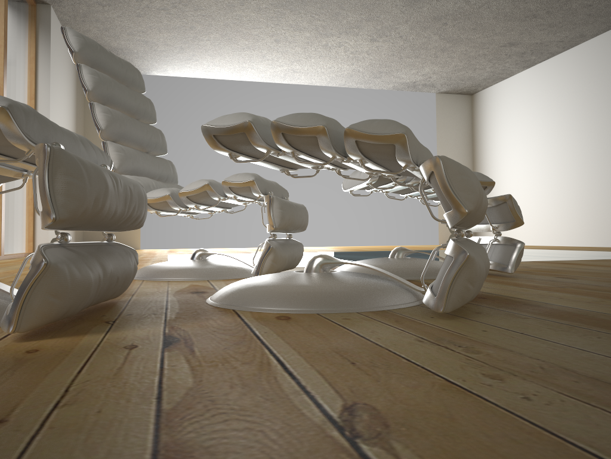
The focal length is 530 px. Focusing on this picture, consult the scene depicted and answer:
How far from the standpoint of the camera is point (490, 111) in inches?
323

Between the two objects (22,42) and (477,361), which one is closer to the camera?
(477,361)

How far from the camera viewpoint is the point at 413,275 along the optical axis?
1868 millimetres

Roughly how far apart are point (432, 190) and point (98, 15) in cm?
475

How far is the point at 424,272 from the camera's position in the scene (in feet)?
3.49

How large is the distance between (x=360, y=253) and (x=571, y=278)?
9.36 feet

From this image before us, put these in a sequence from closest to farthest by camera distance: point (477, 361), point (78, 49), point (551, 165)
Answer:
point (477, 361), point (78, 49), point (551, 165)

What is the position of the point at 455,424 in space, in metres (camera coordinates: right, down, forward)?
(0.12, 0.17, 0.43)

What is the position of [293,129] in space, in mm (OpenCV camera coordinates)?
(-25, -169, 1069)

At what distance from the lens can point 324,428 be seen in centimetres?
42

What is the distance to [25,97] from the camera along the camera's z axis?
4855 millimetres

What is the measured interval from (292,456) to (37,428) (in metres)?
0.22

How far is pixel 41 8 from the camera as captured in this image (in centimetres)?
517

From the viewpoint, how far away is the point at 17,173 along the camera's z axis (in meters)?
1.17

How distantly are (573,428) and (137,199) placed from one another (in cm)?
98

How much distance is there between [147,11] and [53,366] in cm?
537

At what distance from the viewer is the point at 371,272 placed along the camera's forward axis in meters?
1.92

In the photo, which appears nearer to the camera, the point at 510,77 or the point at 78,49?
the point at 78,49

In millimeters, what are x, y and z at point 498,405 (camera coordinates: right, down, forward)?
(174, 173, 478)

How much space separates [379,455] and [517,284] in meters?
1.41

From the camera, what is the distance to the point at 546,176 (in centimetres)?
699

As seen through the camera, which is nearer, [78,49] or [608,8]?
[78,49]

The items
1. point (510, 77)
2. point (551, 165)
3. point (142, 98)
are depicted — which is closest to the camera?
point (142, 98)
